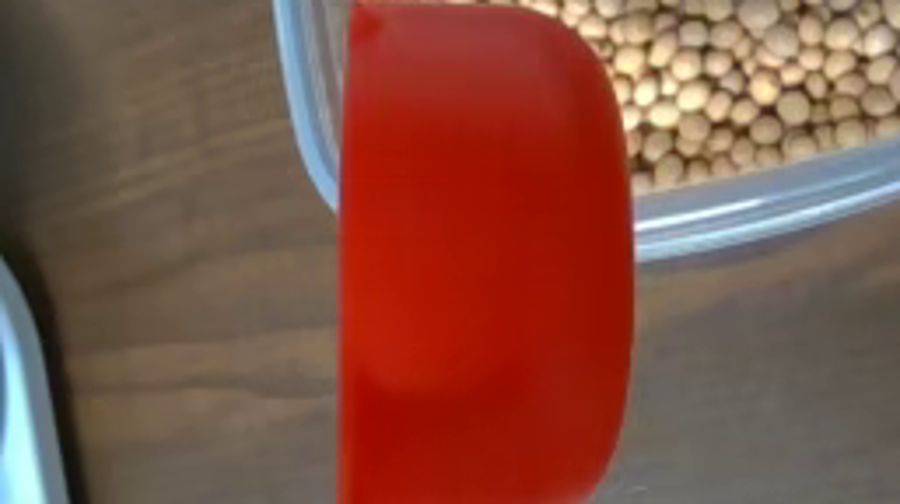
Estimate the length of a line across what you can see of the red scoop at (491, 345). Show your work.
Real span ≈ 2.6 cm
Opposite edges: (341, 343), (628, 348)
Span in pixels = √((628 − 341)² + (348 − 343)²) = 287 px
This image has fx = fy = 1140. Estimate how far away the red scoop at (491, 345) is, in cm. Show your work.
Distance from the camera = focal length × real span / span in pixels = 1140 × 2.6 / 287 = 10.3 cm
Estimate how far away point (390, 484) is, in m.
0.098
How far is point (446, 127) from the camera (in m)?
0.101
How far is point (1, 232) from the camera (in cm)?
39.1
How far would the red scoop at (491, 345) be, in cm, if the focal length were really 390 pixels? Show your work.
Distance from the camera = focal length × real span / span in pixels = 390 × 2.6 / 287 = 3.5 cm
